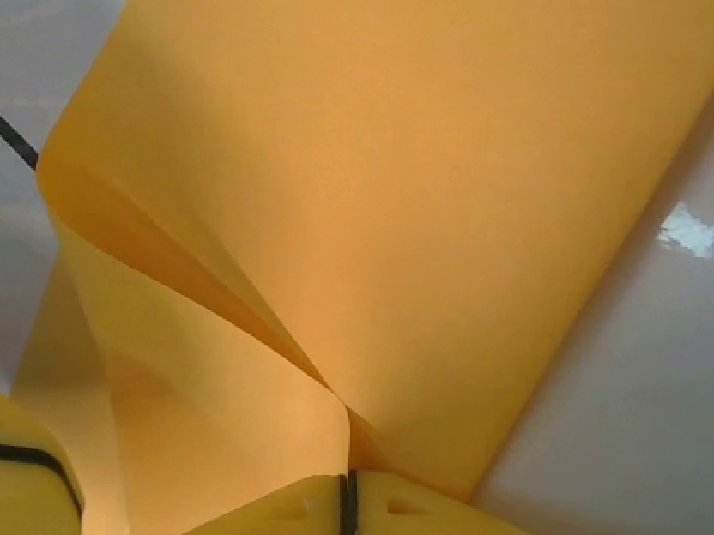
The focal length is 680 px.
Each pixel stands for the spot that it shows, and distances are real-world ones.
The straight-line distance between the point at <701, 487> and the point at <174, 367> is 0.08 m.
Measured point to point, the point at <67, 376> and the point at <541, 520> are 0.10 m apart.
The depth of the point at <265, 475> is 0.11 m.
